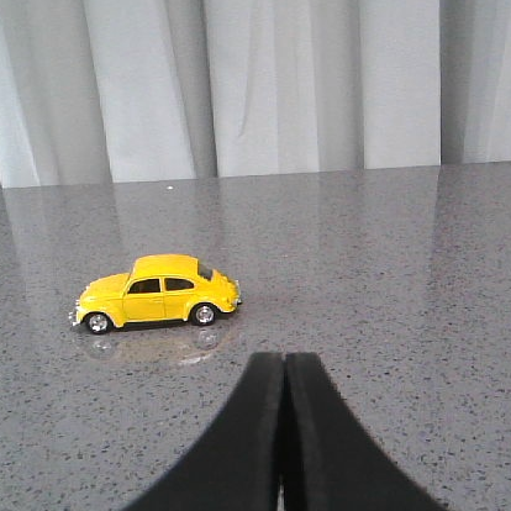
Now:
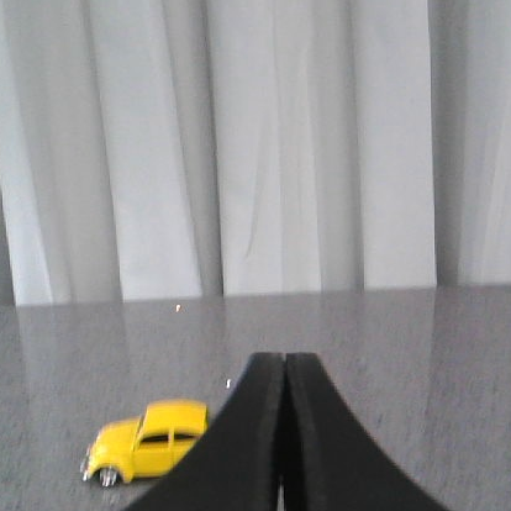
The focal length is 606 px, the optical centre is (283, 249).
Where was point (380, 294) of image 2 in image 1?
[382, 172]
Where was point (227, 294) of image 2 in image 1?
[222, 175]
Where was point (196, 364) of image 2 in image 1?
[190, 234]
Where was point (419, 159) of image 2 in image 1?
[424, 24]
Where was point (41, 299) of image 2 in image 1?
[27, 182]
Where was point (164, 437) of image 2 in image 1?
[155, 282]
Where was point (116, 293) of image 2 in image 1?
[106, 175]
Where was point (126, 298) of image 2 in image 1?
[116, 179]
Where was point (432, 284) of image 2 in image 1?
[436, 163]
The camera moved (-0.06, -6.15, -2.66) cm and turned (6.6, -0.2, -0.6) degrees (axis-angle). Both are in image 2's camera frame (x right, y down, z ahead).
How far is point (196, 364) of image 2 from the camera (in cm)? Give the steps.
In image 1: (190, 234)
Lens distortion: small
Corrected for the turn = (190, 234) rotated by (-6.6, 0.2, 0.6) degrees = (192, 303)
Shift in y = 303 - 364 = -61 px
Pixels from centre = 303 - 249 = 54 px
Depth = (focal length * move down - pixels from centre * move ahead) / shift = (606 * (-6.15) - 54 * (-2.66)) / (-61) = (-3726.9 - (-143.64)) / (-61) = -3583.26 / (-61) = 58.7 cm
